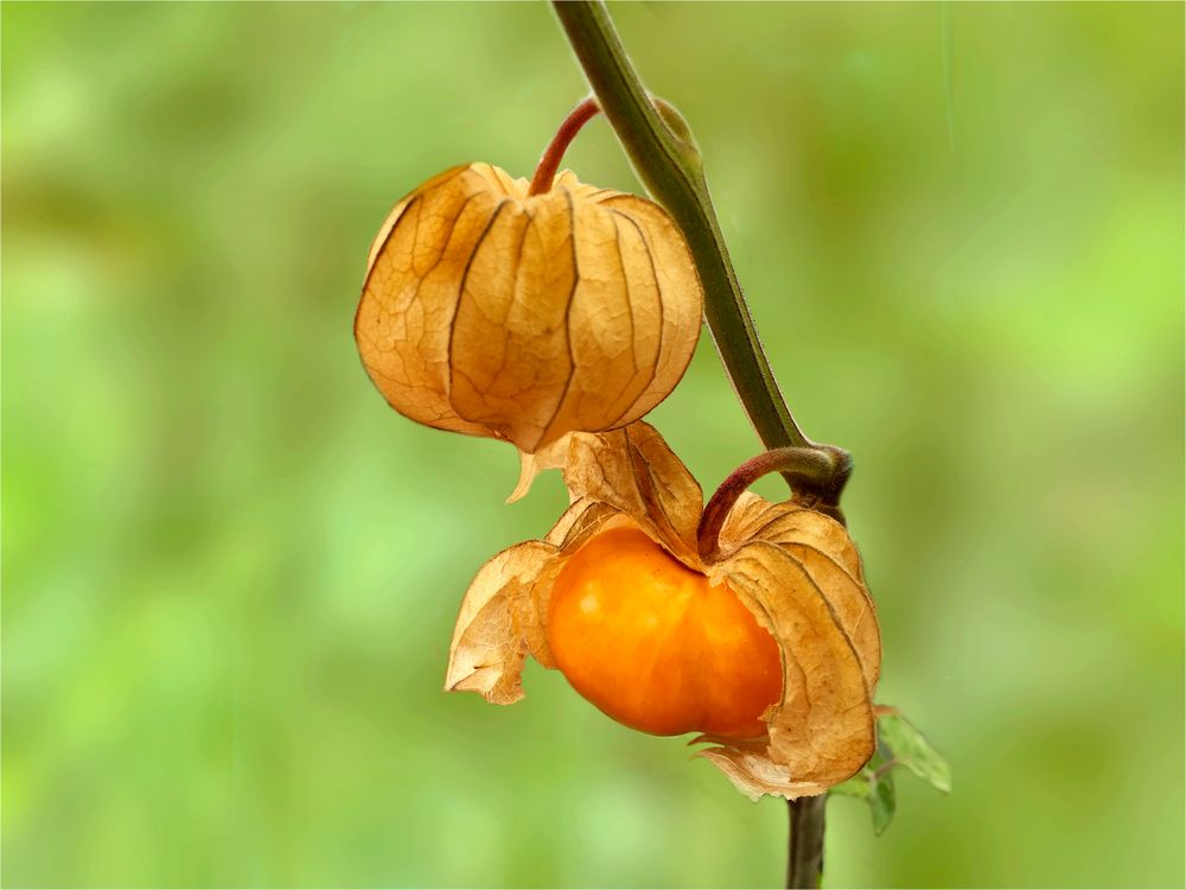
Question: Find the depth of the spot at [541, 400]. [m] Reply in plain English.
Answer: The spot at [541, 400] has a depth from the camera of 0.117 m.

Question: Distance, the dried husk seen at [748, 561] to the spot at [544, 417] (m)? Reply in plain English.
Answer: Straight-line distance, the dried husk seen at [748, 561] to the spot at [544, 417]: 0.021 m.

Question: What's the depth of the dried husk seen at [748, 561] in this frame (m)? Reply in plain English.
Answer: The dried husk seen at [748, 561] lies at roughly 0.127 m from the camera.

Question: So how far is the spot at [387, 329] from the spot at [541, 400] (m)? Reply in plain English.
Answer: Straight-line distance, the spot at [387, 329] to the spot at [541, 400]: 0.013 m.

